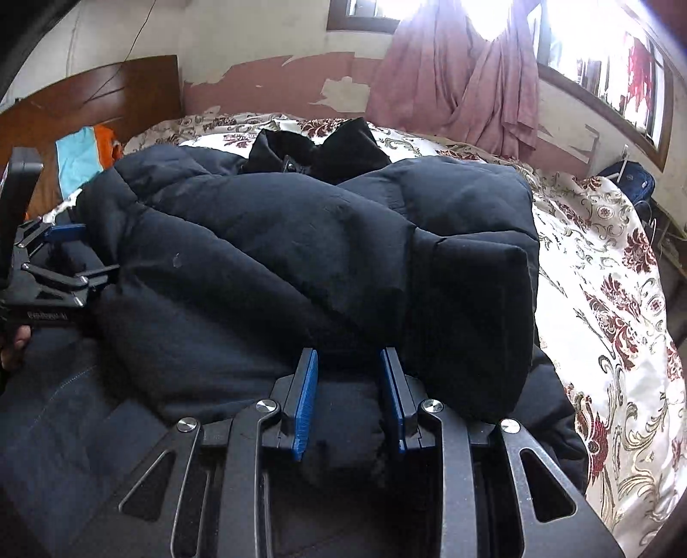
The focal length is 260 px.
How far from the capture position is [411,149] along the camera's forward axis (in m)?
0.66

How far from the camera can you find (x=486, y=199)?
0.463 feet

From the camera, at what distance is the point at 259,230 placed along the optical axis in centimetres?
12.4

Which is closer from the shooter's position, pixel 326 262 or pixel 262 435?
pixel 262 435

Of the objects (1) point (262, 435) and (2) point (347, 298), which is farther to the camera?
(2) point (347, 298)

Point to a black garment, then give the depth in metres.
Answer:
(327, 150), 0.293 metres

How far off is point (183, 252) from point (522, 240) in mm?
176

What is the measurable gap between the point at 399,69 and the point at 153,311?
1.10 meters

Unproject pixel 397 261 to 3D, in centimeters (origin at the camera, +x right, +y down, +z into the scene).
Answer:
(2.2, -1.2, 11.1)

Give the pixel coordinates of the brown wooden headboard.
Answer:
(95, 93)

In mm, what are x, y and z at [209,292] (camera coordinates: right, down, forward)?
(-59, 1, 106)

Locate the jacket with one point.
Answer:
(301, 241)

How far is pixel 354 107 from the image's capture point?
921 mm

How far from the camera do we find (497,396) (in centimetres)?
7.6

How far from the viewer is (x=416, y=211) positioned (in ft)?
0.51

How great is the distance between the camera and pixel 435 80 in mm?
704

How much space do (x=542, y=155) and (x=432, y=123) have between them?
0.48 metres

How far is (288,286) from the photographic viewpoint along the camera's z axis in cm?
11.3

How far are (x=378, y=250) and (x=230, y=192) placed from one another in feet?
0.32

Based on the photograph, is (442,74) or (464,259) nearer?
(464,259)
